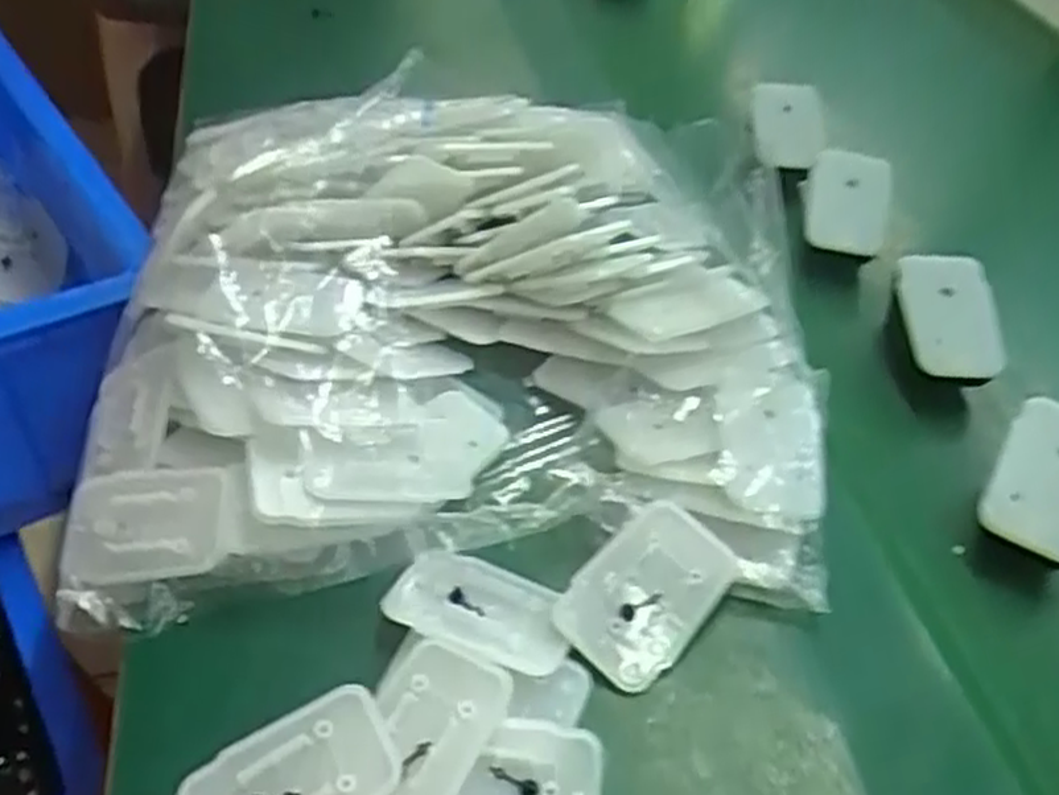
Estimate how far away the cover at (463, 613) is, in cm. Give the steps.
Endpoints: (397, 578), (569, 646)
Actual size: about 6.9 cm
Size in pixels = sqrt((569 - 397)^2 + (646 - 578)^2) = 185 px
Focal length: about 940 px
Distance from the camera = focal length * actual size / size in pixels = 940 * 6.9 / 185 = 35.1 cm
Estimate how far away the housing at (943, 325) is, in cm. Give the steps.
Endpoints: (950, 255), (950, 379)
Actual size: about 5.9 cm
Size in pixels = 379 - 255 = 124 px
Distance from the camera = focal length * actual size / size in pixels = 940 * 5.9 / 124 = 44.7 cm
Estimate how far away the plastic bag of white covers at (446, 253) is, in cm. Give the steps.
Endpoints: (86, 436), (824, 436)
Actual size: about 33.9 cm
Size in pixels = 824 - 86 = 738 px
Distance from the camera = focal length * actual size / size in pixels = 940 * 33.9 / 738 = 43.2 cm
